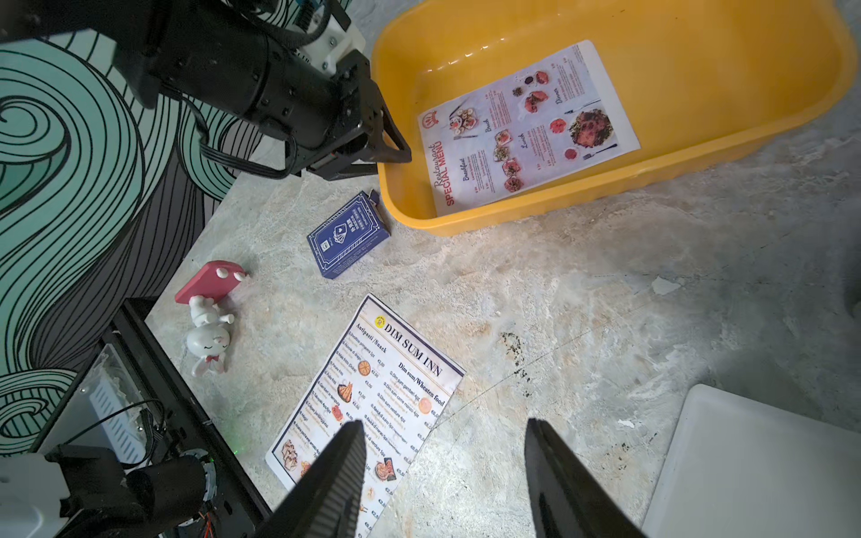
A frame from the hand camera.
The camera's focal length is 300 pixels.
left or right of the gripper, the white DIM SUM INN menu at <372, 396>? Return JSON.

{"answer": "left"}

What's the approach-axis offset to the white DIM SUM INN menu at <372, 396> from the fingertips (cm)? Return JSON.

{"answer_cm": 16.4}

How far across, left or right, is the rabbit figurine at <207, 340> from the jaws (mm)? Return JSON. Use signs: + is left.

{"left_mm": 286}

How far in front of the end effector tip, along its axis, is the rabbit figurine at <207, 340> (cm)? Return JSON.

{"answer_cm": 22.8}

